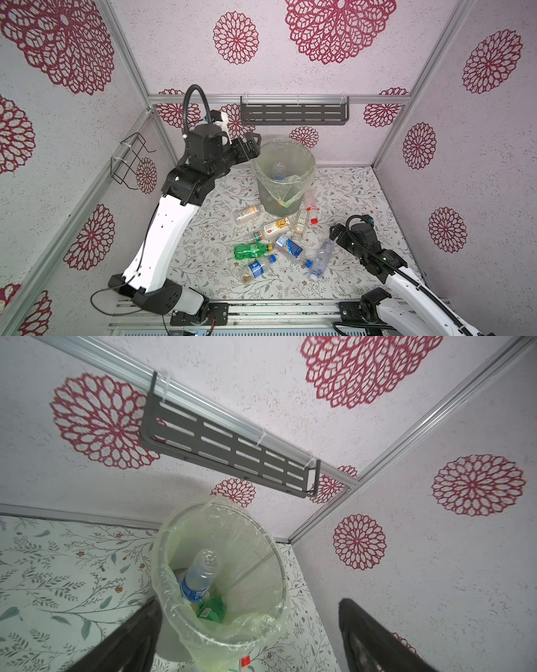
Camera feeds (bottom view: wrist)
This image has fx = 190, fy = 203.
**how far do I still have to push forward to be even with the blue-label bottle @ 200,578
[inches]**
10.0 in.

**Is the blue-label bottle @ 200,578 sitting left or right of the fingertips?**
Left.

